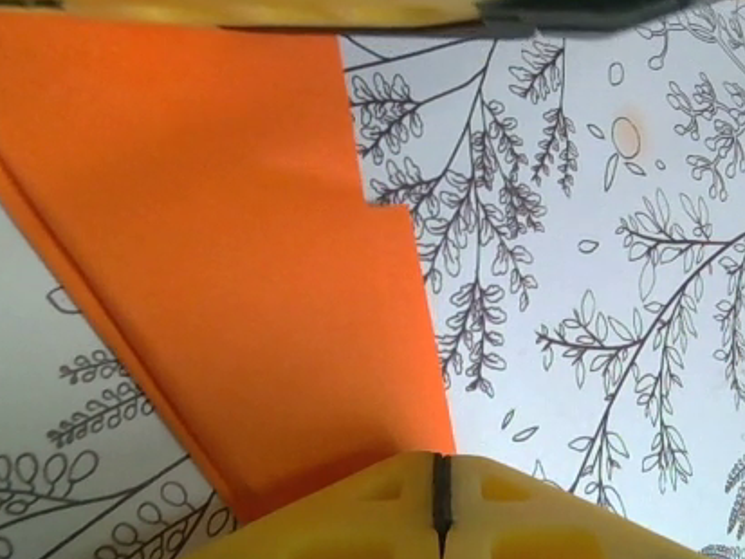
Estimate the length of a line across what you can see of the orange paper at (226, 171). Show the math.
Physical size ≈ 4.6 cm
Opposite edges: (67, 289), (342, 86)
Size in the image = √((342 − 67)² + (289 − 86)²) = 342 px
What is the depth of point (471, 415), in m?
0.108
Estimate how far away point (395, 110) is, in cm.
11.0
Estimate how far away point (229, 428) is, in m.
0.085
